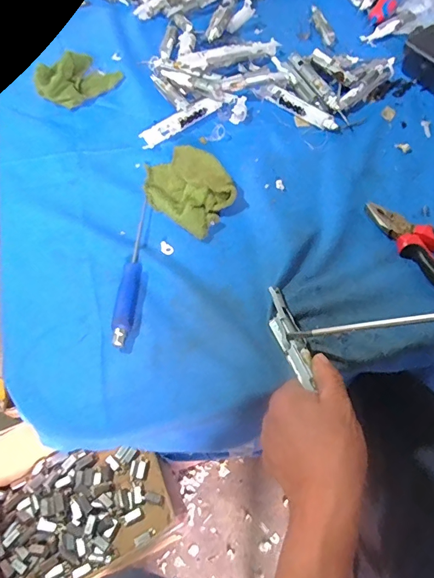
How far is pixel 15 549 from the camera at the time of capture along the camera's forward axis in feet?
2.702

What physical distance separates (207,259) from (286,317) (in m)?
0.106

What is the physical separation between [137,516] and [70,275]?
0.649m

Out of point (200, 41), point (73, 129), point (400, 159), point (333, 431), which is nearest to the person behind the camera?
point (333, 431)

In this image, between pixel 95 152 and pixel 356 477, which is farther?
pixel 95 152

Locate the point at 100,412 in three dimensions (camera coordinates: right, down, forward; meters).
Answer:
(-0.101, 0.107, 0.356)

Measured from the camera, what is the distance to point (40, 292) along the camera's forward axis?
425mm

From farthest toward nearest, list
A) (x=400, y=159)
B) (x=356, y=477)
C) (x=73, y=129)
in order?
1. (x=73, y=129)
2. (x=400, y=159)
3. (x=356, y=477)

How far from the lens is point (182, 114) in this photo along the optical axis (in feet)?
1.808

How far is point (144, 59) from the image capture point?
25.45 inches

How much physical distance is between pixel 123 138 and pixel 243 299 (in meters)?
0.306

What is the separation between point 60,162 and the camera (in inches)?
20.82

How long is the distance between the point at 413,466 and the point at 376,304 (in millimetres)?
206

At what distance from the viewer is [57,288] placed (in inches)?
16.82

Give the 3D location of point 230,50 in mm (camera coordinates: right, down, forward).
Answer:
(20, -356, 614)

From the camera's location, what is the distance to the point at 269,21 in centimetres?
70.9

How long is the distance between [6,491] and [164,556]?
0.364 m

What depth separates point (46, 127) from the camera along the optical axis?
580 millimetres

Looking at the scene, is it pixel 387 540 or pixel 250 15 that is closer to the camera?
pixel 387 540

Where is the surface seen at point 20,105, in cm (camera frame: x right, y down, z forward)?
(-29.1, -27.1, 61.0)

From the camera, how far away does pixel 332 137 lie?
538 millimetres

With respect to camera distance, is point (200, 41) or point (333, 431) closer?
point (333, 431)

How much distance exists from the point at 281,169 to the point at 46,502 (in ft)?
2.698
